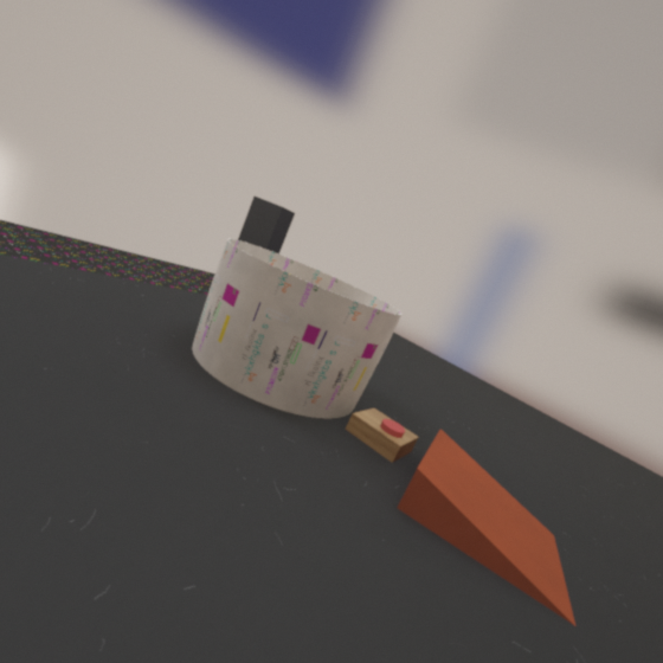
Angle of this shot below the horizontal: 11 deg
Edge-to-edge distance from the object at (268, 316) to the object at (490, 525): 10.2 cm
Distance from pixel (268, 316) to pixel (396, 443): 18.9 cm
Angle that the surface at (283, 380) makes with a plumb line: 3 deg
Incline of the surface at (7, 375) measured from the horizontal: 0 deg
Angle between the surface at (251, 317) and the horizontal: 89 deg
